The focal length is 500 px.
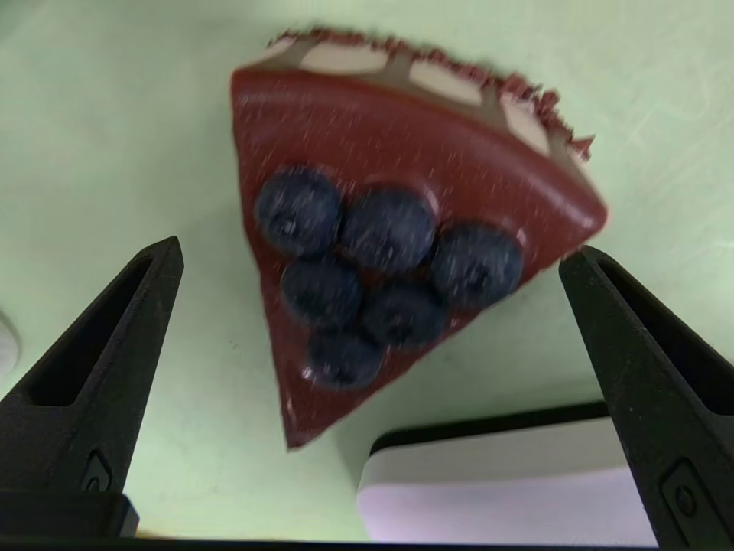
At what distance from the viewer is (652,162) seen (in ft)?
0.410

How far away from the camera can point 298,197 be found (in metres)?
0.085

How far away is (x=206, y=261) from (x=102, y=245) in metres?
0.035

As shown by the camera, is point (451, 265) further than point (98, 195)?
No

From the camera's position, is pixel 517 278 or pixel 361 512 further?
pixel 361 512

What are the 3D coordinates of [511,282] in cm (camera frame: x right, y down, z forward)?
(2.5, 0.1, 9.0)

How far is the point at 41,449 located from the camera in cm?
6.2

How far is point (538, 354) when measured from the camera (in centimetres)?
15.3

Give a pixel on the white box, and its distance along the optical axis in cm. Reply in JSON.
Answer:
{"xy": [506, 489], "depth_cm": 13.9}

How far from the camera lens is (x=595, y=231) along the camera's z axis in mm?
92

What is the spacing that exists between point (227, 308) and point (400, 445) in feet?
0.253

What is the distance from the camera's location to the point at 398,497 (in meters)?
0.151

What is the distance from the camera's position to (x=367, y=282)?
0.096 metres

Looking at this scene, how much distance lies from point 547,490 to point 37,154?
0.175 meters

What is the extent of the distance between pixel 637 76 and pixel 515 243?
5.9cm

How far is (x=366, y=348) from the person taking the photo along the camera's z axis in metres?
0.100

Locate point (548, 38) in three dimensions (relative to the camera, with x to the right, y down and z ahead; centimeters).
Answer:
(4.1, -5.3, 11.5)

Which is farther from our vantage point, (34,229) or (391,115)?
(34,229)
